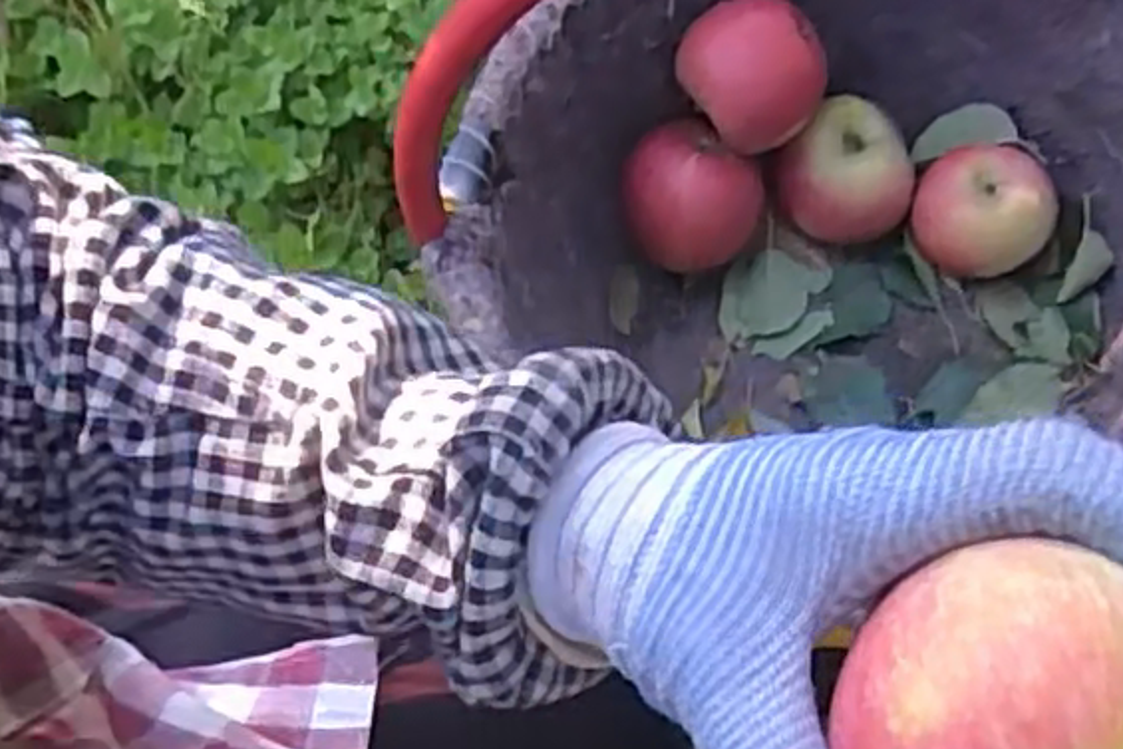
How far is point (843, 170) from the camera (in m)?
0.671
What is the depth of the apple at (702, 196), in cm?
70.7
